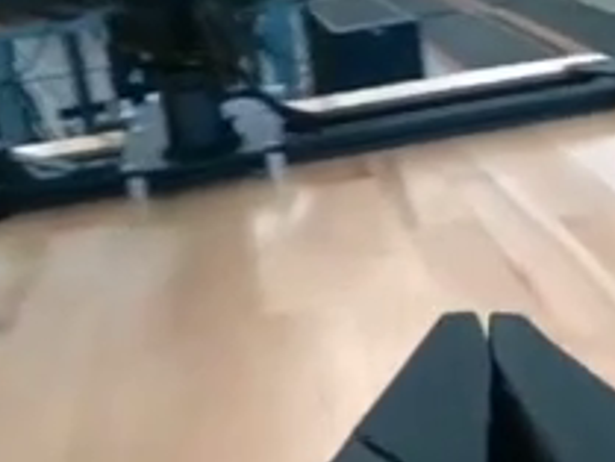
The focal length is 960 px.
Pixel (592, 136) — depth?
722 millimetres
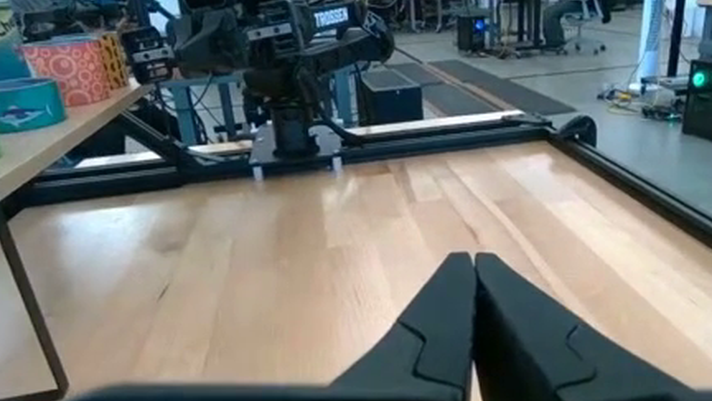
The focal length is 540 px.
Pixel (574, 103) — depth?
4333 millimetres
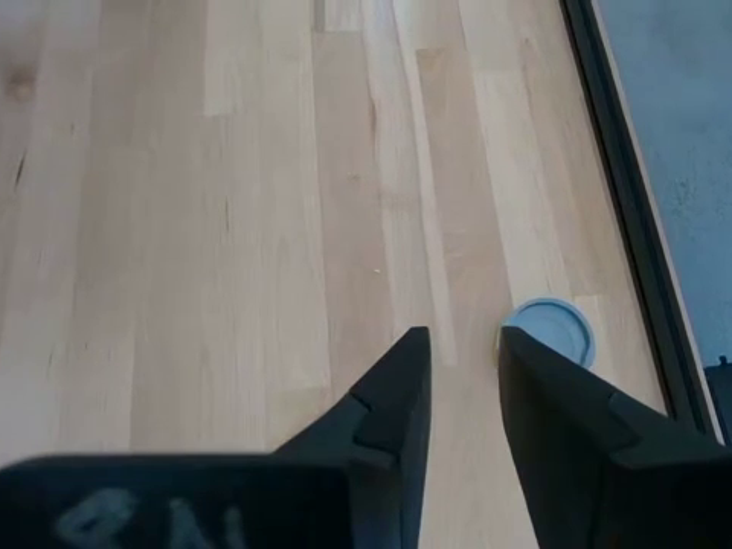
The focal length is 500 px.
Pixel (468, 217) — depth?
397 millimetres
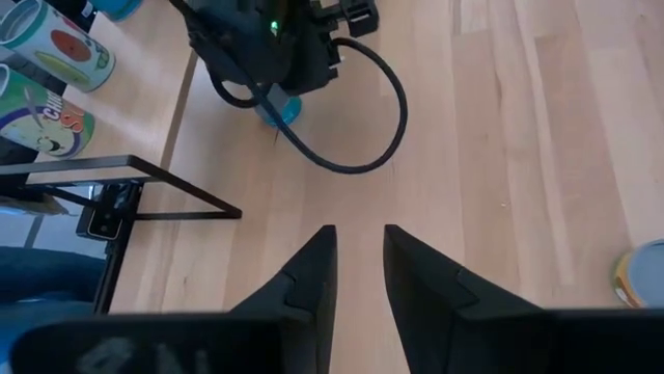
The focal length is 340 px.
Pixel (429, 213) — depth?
371 millimetres
